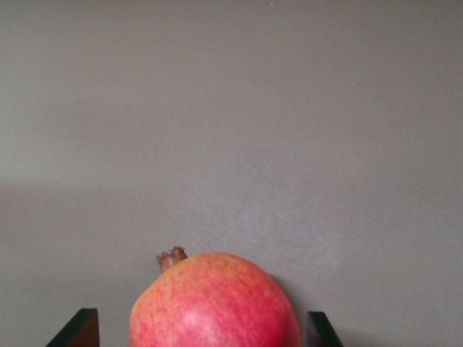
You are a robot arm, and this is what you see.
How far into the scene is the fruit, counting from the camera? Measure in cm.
Around 13.7 centimeters.
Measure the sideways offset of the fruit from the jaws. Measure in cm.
Right by 0.5 centimeters.
